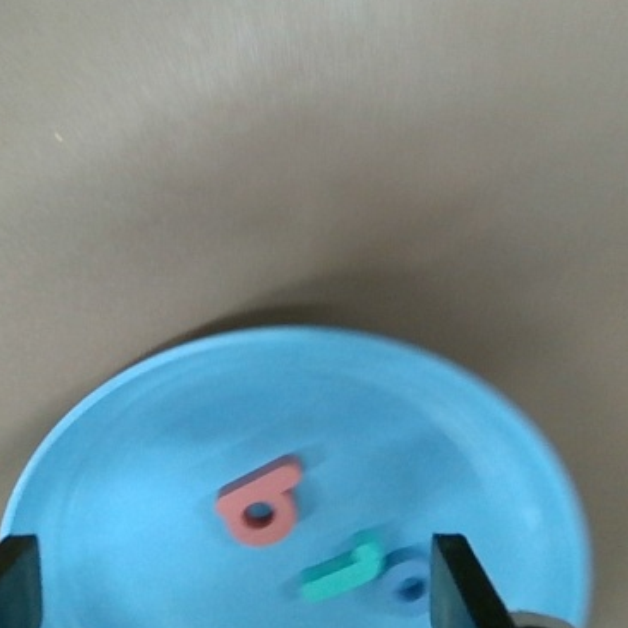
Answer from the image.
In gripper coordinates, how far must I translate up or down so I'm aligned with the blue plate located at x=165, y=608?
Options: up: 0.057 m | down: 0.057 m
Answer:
down: 0.057 m
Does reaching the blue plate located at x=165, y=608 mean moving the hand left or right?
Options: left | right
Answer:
left
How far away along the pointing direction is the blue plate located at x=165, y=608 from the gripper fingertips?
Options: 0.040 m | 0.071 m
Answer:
0.071 m
